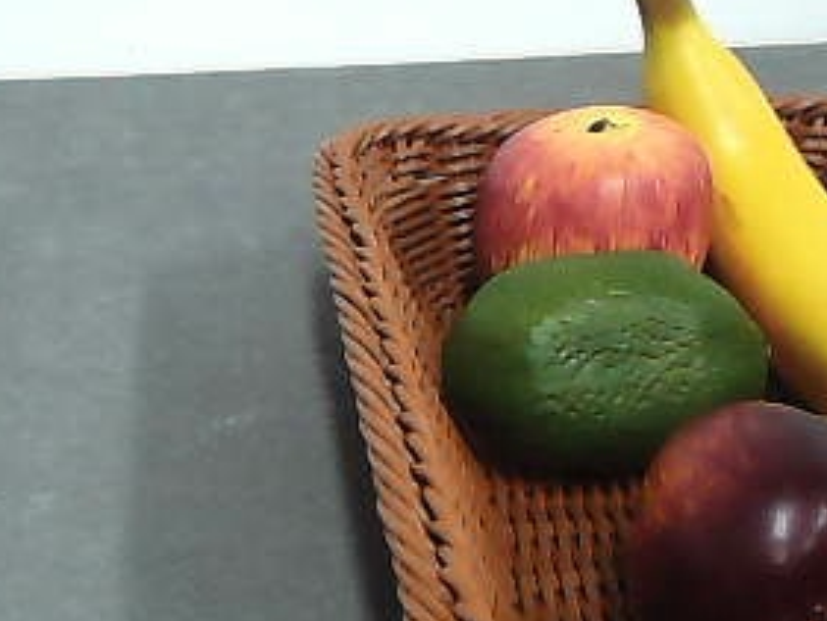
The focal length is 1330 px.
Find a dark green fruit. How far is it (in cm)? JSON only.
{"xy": [607, 357], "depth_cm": 32.7}
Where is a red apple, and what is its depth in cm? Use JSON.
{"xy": [595, 186], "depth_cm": 37.0}
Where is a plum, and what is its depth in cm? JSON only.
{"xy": [793, 543], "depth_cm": 25.4}
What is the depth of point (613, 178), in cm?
37.0
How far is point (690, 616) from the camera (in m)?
0.27
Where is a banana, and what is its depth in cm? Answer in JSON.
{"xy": [816, 260], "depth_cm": 36.9}
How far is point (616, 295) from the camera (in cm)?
33.1
